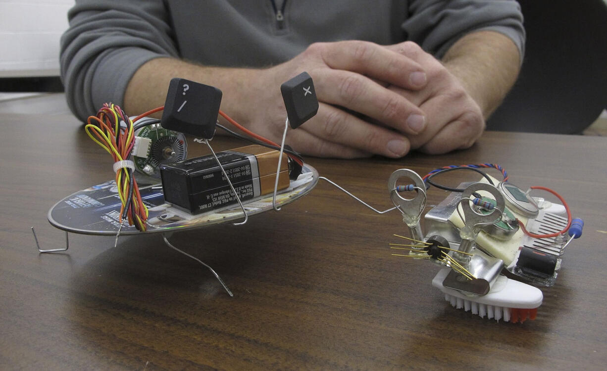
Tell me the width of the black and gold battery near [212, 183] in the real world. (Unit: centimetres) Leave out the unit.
2.1
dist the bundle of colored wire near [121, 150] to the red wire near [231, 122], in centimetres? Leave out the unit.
4.8
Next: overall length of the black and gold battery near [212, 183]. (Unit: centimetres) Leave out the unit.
5.0
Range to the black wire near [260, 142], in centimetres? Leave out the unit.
27.8
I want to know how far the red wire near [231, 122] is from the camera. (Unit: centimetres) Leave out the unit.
25.6
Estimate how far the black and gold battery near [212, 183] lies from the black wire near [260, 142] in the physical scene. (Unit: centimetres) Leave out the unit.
5.1
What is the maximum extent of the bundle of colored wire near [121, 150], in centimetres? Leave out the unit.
5.0
